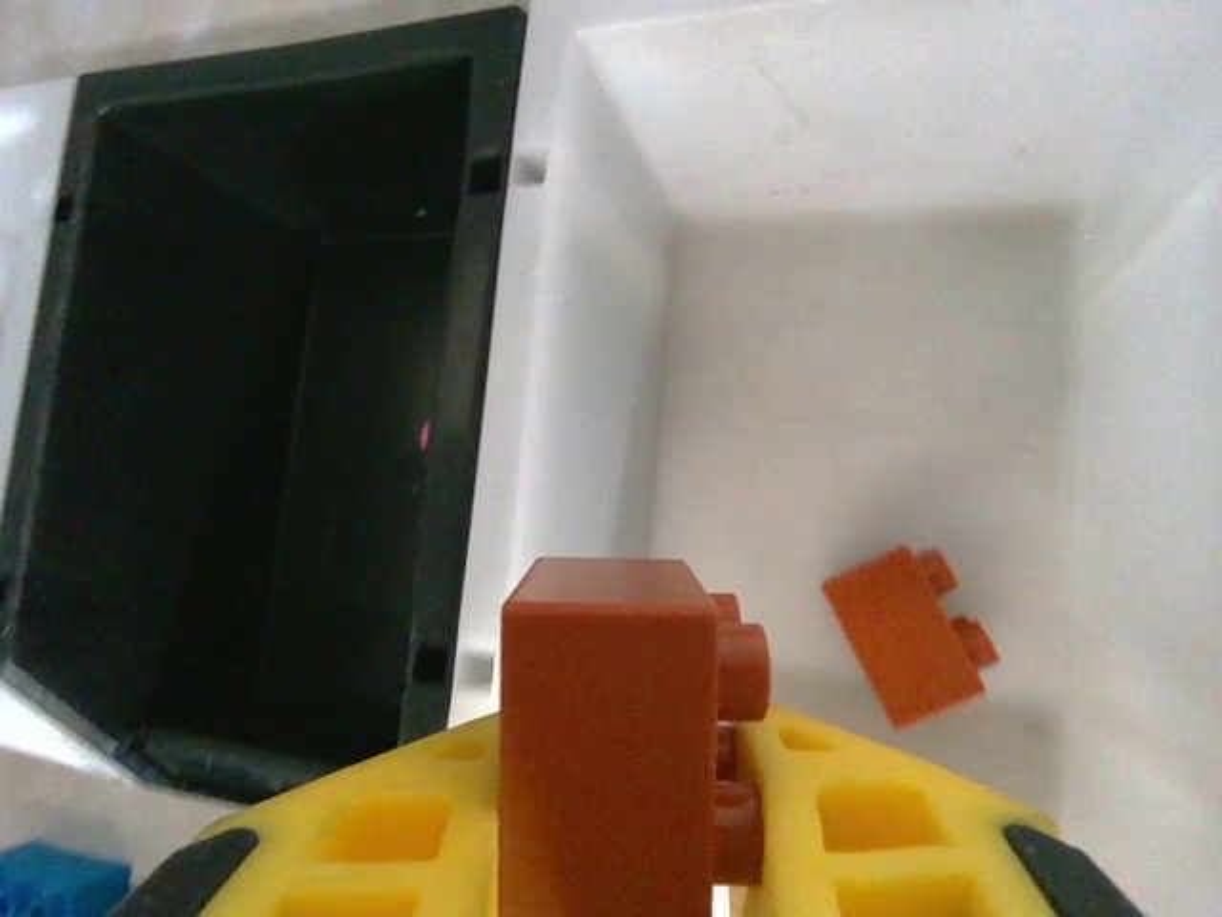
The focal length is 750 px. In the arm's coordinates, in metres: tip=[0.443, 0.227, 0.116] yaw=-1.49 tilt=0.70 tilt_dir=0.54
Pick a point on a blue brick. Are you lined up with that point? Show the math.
Blue brick: pixel (48, 879)
Spot straight below the gripper: (753, 670)
Error right in the image ≈ -0.220 m
Error up in the image ≈ -0.069 m
Image right, in the arm's axes = (cos(yaw), sin(yaw)) = (cos(-1.49), sin(-1.49)) = (0.081, -0.997)
Image up, in the arm's axes = (-sin(yaw), cos(yaw)) = (0.997, 0.081)
Move = error right × image right + error up × image up = -0.220 × (0.081, -0.997) + (-0.069) × (0.997, 0.081) = (-0.087, 0.214) m
Target = tip + move = (0.443, 0.227) + (-0.087, 0.214) = (0.356, 0.441) m
Length of the move = √((-0.087)² + 0.214²) = 0.231 m
Lined up (within 0.02 m)? 0.231 ≥ 0.02, so no
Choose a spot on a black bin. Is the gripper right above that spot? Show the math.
Black bin: pixel (235, 530)
Spot straight below the gripper: (753, 670)
Error right in the image ≈ -0.145 m
Error up in the image ≈ 0.038 m
Image right, in the arm's axes = (cos(yaw), sin(yaw)) = (cos(-1.49), sin(-1.49)) = (0.081, -0.997)
Image up, in the arm's axes = (-sin(yaw), cos(yaw)) = (0.997, 0.081)
Move = error right × image right + error up × image up = -0.145 × (0.081, -0.997) + 0.038 × (0.997, 0.081) = (0.026, 0.148) m
Target = tip + move = (0.443, 0.227) + (0.026, 0.148) = (0.469, 0.375) m
Length of the move = √(0.026² + 0.148²) = 0.150 m
Lined up (within 0.02 m)? 0.150 ≥ 0.02, so no
